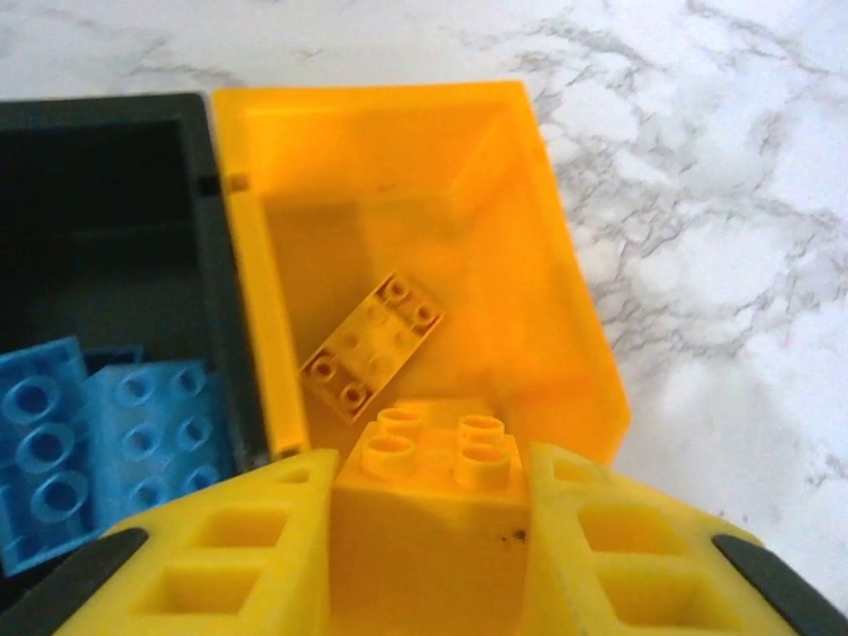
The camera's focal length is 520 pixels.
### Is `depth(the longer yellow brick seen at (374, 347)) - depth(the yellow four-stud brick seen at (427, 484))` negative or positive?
Positive.

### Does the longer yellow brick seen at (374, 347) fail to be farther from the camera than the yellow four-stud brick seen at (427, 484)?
No.

